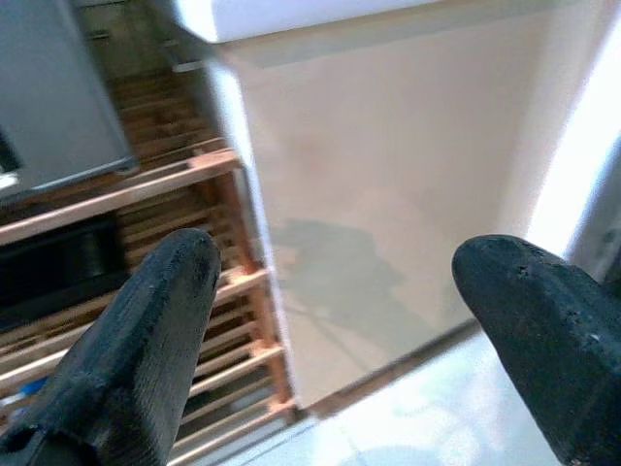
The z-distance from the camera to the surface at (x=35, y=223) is 37.8 centimeters.
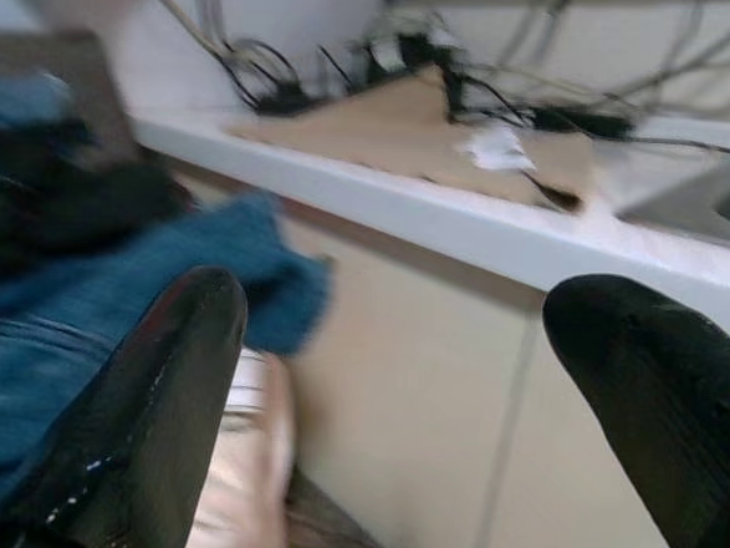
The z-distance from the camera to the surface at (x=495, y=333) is 34.7 centimeters.
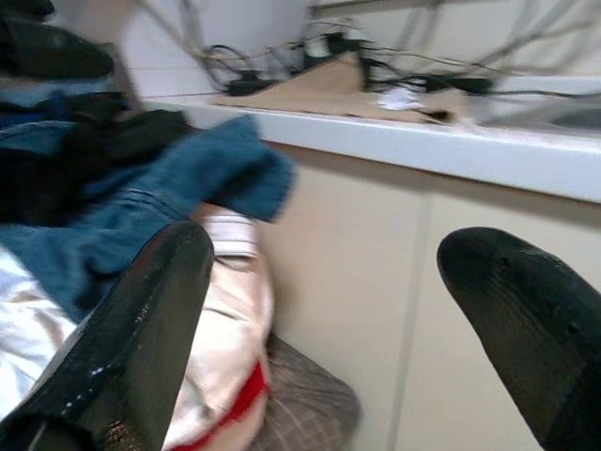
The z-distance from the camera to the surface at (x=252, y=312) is 30.1 centimeters.
